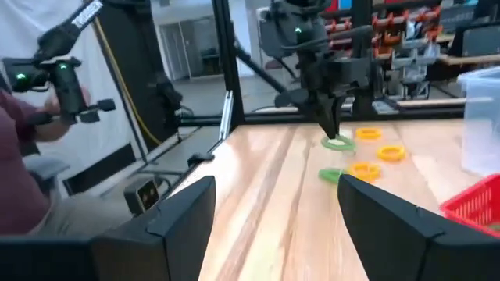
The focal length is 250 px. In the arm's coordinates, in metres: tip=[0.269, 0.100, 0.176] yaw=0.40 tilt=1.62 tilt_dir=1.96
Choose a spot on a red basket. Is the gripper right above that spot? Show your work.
Red basket: pixel (471, 209)
Going straight down, the gripper lands: below the picture
Error right in the picture ≈ 0.219 m
Error up in the picture ≈ 0.148 m
Picture right, in the arm's axes = (cos(yaw), sin(yaw)) = (cos(0.40), sin(0.40)) = (0.921, 0.389)
Picture up, in the arm's axes = (-sin(yaw), cos(yaw)) = (-0.389, 0.921)
Move = error right * picture right + error up * picture up = 0.219 * (0.921, 0.389) + 0.148 * (-0.389, 0.921) = (0.144, 0.221) m
Target = tip + move = (0.269, 0.100) + (0.144, 0.221) = (0.413, 0.321) m
Length of the move = sqrt(0.144^2 + 0.221^2) = 0.264 m
Lined up (within 0.02 m)? 0.264 >= 0.02, so no
